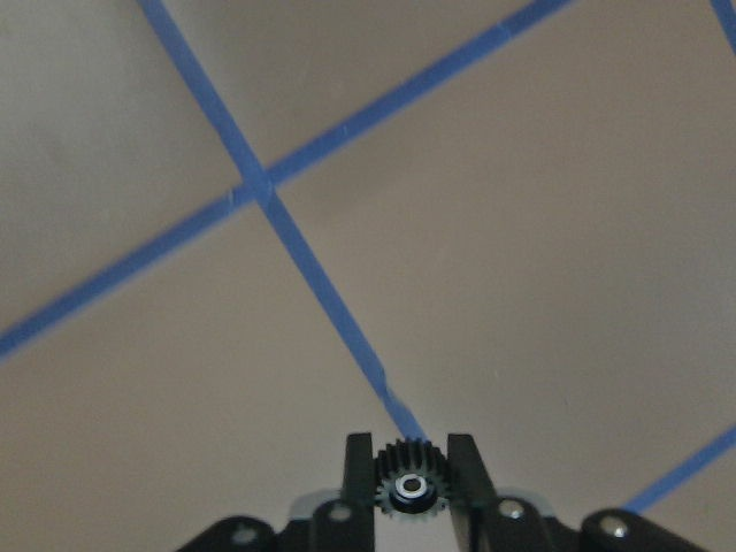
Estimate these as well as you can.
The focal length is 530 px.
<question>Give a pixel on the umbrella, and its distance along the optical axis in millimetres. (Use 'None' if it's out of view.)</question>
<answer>None</answer>
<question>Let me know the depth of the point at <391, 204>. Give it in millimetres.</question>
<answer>The camera is 259 millimeters from the point at <391, 204>.</answer>
